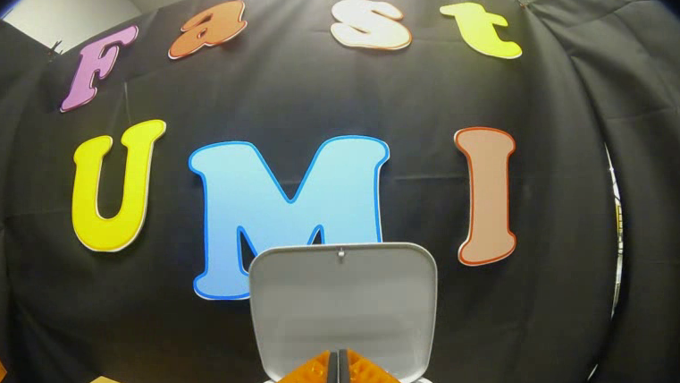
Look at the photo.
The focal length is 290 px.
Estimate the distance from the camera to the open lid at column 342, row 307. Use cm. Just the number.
25.0
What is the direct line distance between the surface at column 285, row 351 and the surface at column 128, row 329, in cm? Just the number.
47.0
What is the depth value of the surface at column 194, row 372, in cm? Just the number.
42.7
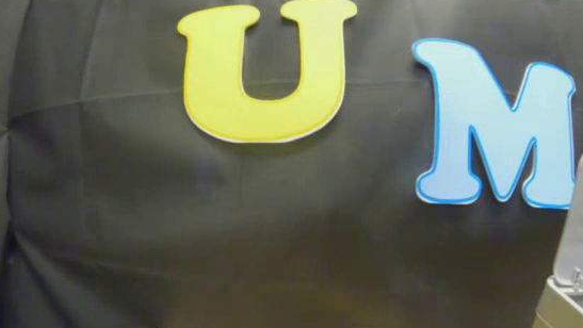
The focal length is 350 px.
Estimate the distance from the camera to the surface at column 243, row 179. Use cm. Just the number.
63.1
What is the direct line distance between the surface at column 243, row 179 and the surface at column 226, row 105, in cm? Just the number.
16.5
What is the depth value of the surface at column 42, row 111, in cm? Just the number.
69.9
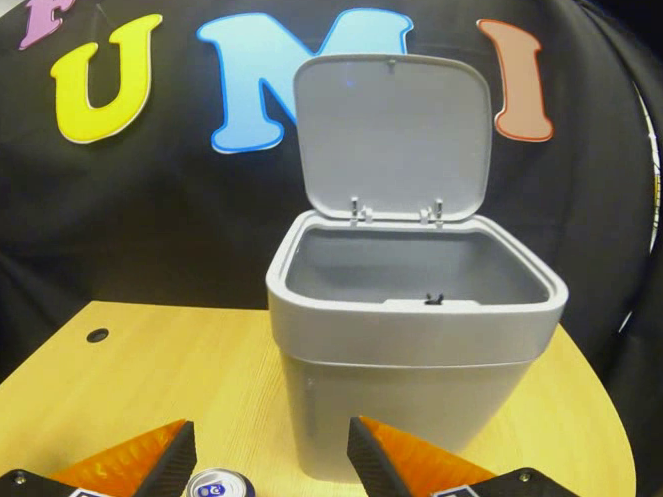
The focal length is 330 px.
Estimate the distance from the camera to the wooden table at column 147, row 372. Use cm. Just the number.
42.7
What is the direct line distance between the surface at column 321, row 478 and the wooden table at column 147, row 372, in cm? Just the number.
34.6
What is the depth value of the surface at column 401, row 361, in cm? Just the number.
18.7
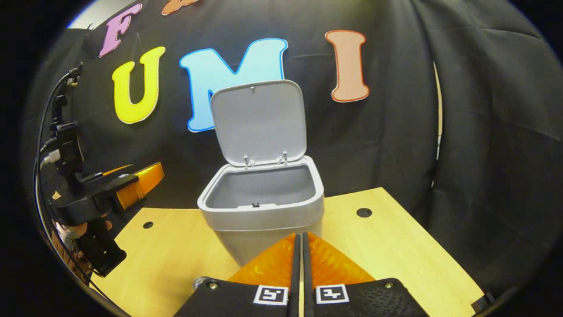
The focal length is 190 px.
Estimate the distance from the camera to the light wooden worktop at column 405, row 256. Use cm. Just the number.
34.5
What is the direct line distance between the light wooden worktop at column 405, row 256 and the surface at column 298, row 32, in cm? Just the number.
81.5
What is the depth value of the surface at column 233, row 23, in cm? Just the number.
46.3
